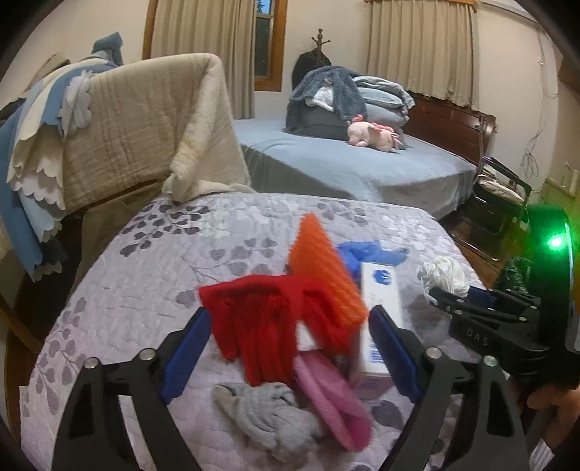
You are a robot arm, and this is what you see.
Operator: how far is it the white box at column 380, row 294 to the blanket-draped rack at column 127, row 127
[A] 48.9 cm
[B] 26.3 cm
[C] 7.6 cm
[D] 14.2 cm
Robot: [A] 48.9 cm
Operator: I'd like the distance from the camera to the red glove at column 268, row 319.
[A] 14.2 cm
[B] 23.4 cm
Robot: [A] 14.2 cm
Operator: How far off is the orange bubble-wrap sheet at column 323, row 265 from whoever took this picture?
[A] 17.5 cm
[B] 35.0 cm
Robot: [A] 17.5 cm
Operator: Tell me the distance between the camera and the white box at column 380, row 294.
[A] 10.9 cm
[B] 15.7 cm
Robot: [B] 15.7 cm
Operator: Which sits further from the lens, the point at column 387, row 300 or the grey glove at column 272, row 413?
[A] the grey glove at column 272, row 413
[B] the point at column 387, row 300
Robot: [B] the point at column 387, row 300
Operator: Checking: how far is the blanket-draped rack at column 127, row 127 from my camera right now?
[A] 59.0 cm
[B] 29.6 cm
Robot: [B] 29.6 cm
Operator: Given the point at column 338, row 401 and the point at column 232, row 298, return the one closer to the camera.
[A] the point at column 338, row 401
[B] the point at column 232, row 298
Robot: [A] the point at column 338, row 401
